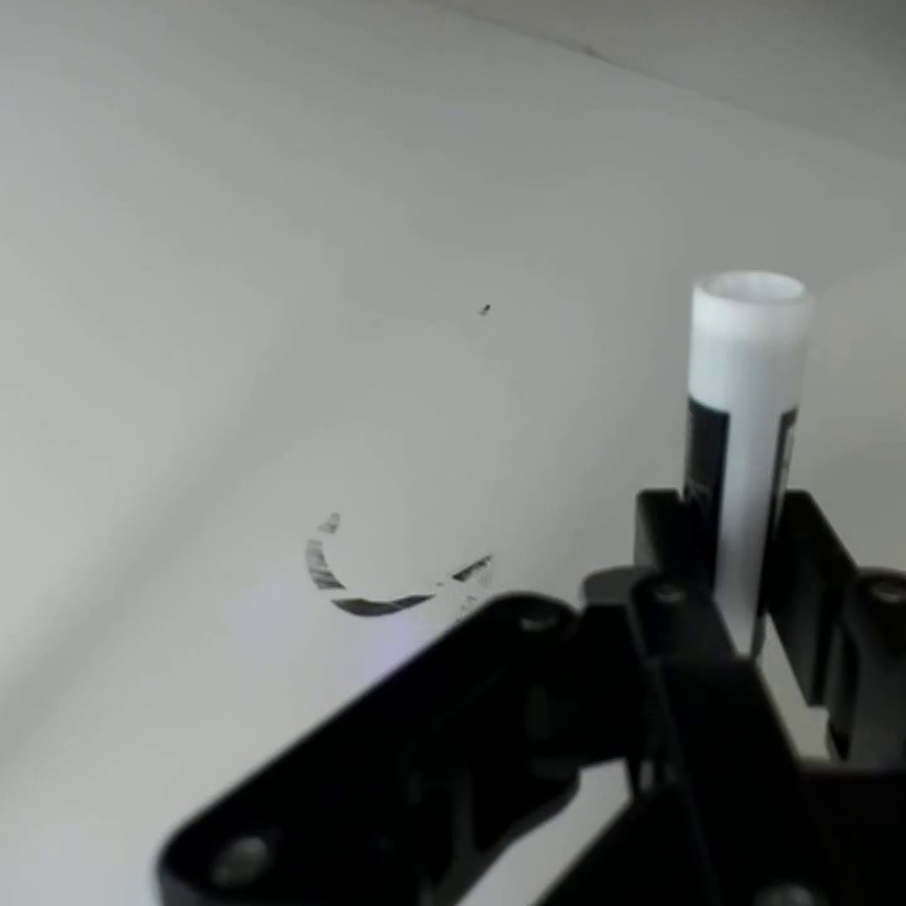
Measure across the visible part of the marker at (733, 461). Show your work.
True size ≈ 1.6 cm
Edges: (686, 459), (788, 465)
Size in pixels = √((788 − 686)² + (465 − 459)²) = 102 px
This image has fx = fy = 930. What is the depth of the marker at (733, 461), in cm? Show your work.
Depth = focal length × true size ÷ size in pixels = 930 × 1.6 ÷ 102 = 14.6 cm
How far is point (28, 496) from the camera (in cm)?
24.2
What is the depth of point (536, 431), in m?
0.294
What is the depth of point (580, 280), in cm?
35.8
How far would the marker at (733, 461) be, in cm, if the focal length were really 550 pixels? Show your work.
Depth = focal length × true size ÷ size in pixels = 550 × 1.6 ÷ 102 = 8.6 cm
